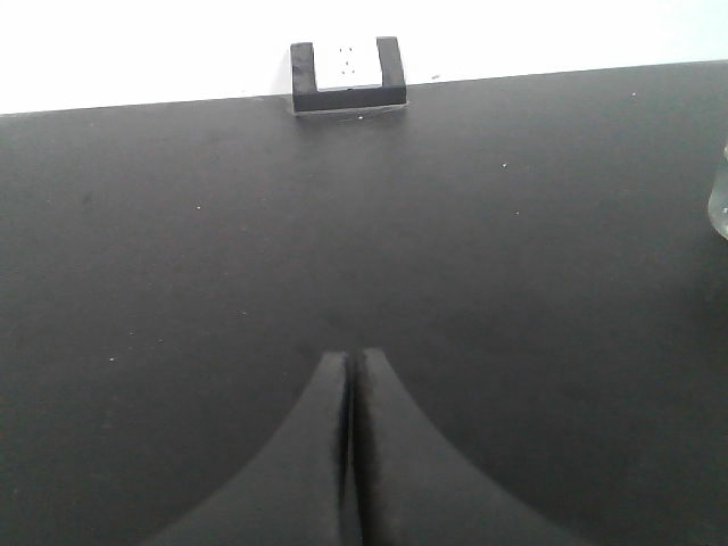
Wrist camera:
Question: Depth-wise, how much farther is the outlet box at (347,79) than pixel (383,149)? (Unit: cm) Leave out the unit.
Answer: 11.6

Question: 110 cm: is pixel (336,184) farther than that from the camera? Reply YES or NO.
Answer: NO.

Question: What's the camera's distance to the glassware at (720,204)? (Unit: cm) Leave out the unit.
Answer: 40.2

